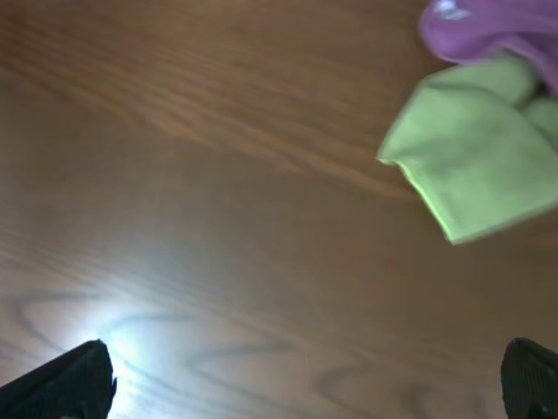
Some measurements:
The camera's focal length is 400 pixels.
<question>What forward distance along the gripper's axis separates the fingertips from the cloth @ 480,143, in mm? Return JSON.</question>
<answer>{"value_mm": 332}</answer>
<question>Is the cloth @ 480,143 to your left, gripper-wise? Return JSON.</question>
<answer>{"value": false}</answer>
